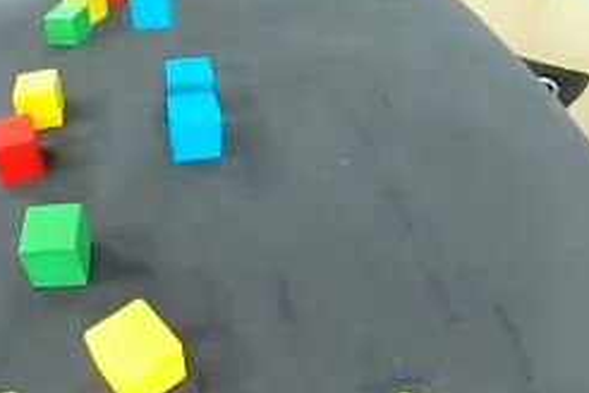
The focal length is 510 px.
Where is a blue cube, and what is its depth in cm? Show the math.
Location: (192, 111)
Opposite edges: (192, 95), (198, 160)
Span in pixels = √((198 − 192)² + (160 − 95)²) = 65 px
Actual span ≈ 4.0 cm
Distance from the camera = focal length × actual span / span in pixels = 510 × 4.0 / 65 = 31.4 cm
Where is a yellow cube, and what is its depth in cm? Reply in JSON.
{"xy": [132, 348], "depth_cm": 19.3}
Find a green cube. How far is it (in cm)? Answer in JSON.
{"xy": [53, 240], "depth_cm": 23.1}
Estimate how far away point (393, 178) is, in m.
0.303
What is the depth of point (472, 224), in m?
0.278
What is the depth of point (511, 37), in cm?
209.0
